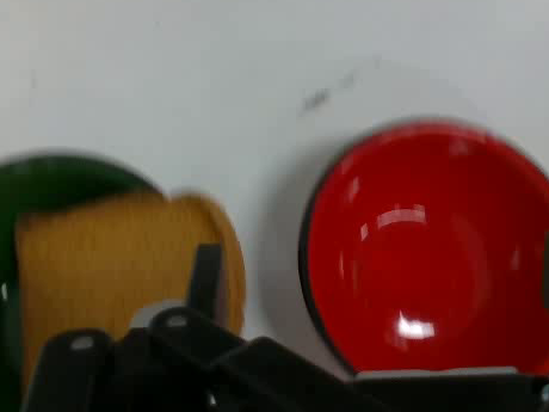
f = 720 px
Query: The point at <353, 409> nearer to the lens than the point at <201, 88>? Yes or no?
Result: Yes.
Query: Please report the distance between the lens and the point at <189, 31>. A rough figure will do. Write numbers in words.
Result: Three hundred fifty-four millimetres.
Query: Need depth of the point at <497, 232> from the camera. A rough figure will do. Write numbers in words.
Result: Three hundred thirty-four millimetres.
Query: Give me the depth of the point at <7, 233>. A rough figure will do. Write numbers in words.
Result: Three hundred nine millimetres.
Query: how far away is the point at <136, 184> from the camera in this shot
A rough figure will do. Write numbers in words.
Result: Three hundred twenty millimetres.
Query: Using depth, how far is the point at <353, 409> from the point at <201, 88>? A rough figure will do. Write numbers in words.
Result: Two hundred sixty-six millimetres.
